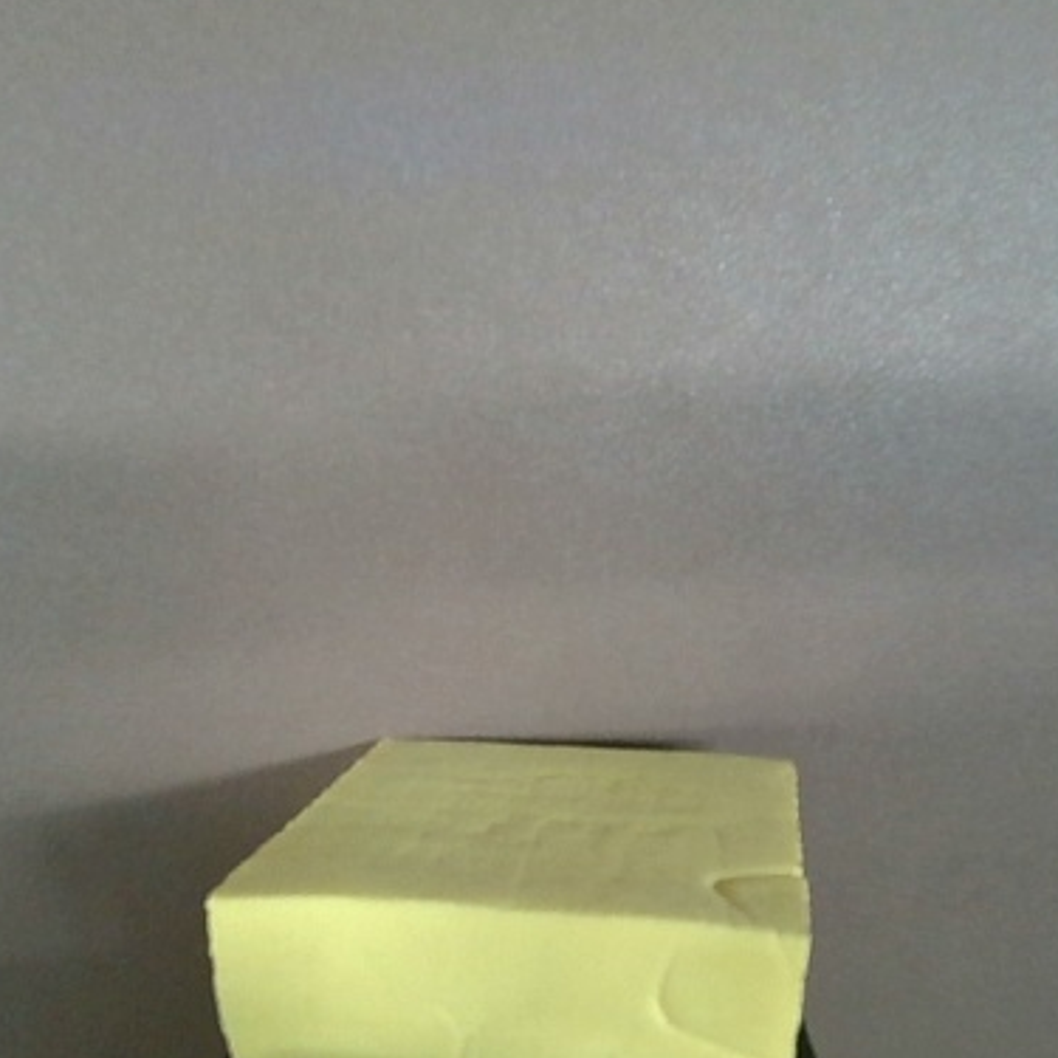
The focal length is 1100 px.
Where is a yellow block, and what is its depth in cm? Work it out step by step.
Location: (509, 971)
Endpoints: (224, 1029), (794, 1029)
Size in pixels = 794 - 224 = 570 px
Actual size ≈ 6.1 cm
Depth = focal length * actual size / size in pixels = 1100 * 6.1 / 570 = 11.8 cm
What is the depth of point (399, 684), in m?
0.17
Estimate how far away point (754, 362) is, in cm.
16.8
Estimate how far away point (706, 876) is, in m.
0.12
